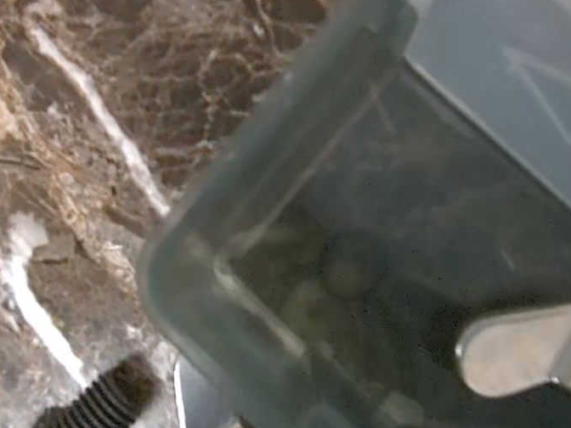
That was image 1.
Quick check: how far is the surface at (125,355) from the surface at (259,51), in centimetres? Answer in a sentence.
Measured in 3D, the distance from the surface at (125,355) to the surface at (259,51) is 7.5 centimeters.

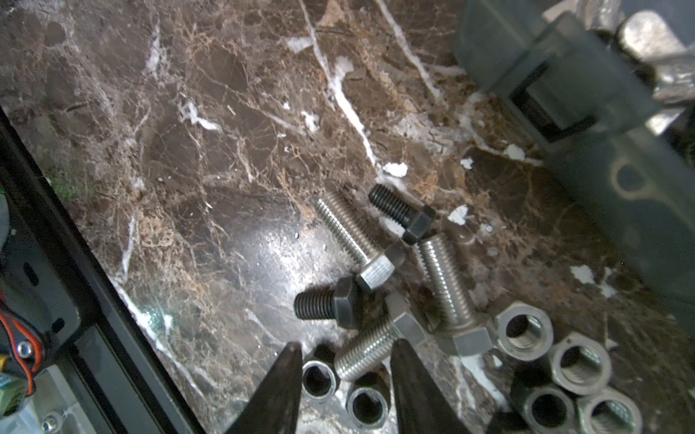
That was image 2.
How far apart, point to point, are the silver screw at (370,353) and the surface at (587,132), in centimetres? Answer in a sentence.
The estimated distance from the surface at (587,132) to the silver screw at (370,353) is 11.8 centimeters.

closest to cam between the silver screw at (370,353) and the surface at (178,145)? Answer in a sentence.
The nearer to the camera, of the silver screw at (370,353) and the surface at (178,145), is the silver screw at (370,353).

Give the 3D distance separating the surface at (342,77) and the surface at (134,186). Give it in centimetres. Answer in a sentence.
The estimated distance from the surface at (134,186) to the surface at (342,77) is 14.4 centimeters.

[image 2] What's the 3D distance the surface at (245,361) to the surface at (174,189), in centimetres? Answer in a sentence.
The surface at (174,189) lies at a distance from the surface at (245,361) of about 10.6 centimeters.

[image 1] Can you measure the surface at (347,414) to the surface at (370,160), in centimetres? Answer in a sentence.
From the surface at (347,414) to the surface at (370,160) it is 5.4 centimeters.

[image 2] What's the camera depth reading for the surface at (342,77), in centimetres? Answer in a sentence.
The camera is separated from the surface at (342,77) by 13.4 centimeters.

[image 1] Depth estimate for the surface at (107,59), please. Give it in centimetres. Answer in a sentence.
In camera coordinates, the surface at (107,59) has a depth of 14.0 centimeters.

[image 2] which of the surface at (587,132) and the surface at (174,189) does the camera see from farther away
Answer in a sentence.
For the surface at (587,132) versus the surface at (174,189), the deeper object is the surface at (174,189).

